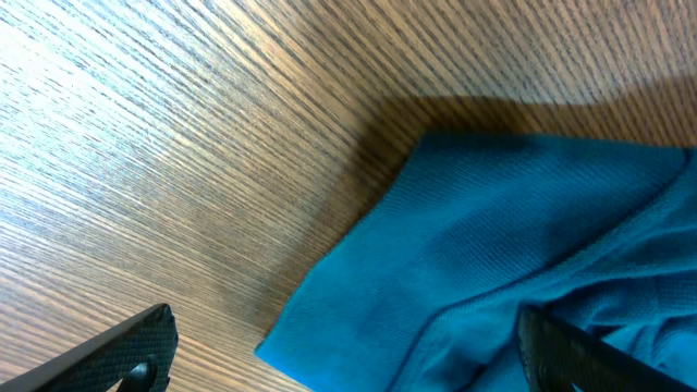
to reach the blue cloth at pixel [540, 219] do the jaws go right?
Yes
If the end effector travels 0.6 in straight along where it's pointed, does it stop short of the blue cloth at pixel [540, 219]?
Yes
